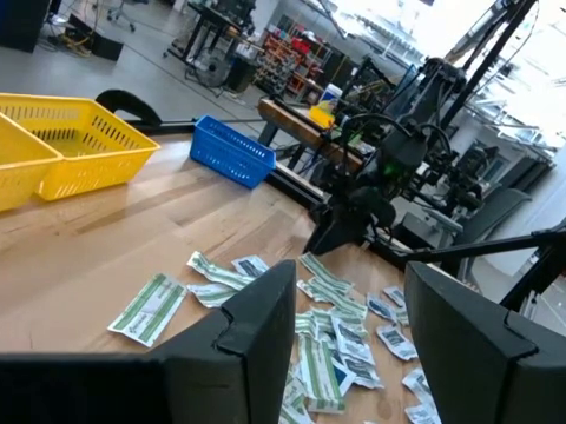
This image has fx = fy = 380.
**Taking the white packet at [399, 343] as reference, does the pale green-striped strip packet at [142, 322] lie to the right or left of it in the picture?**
left

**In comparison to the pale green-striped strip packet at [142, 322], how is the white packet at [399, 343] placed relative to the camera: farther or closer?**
farther

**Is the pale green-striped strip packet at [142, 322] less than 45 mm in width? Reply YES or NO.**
YES

